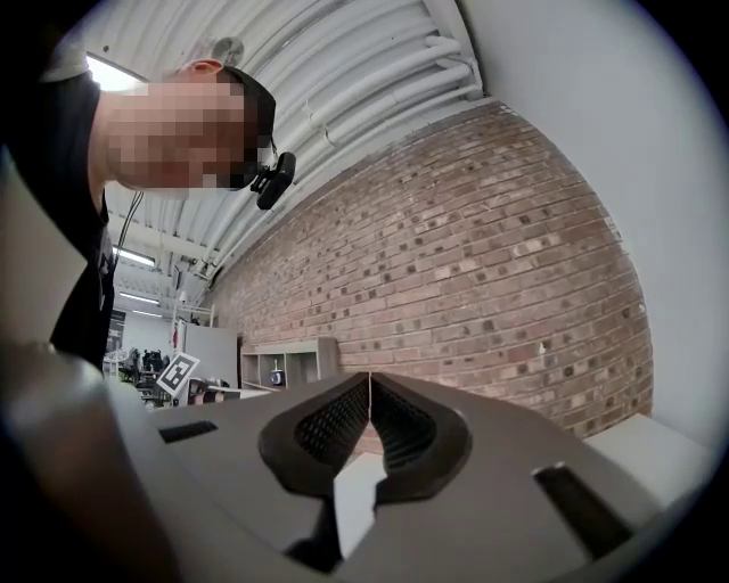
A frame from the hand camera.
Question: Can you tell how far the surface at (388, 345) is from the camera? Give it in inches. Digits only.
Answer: 27.4

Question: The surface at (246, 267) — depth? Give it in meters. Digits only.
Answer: 1.761

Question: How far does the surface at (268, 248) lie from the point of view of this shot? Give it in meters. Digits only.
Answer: 1.523

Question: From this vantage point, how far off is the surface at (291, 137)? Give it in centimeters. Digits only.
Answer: 85.6

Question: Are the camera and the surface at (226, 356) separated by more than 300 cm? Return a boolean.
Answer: False

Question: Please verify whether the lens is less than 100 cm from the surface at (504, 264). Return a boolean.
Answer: True

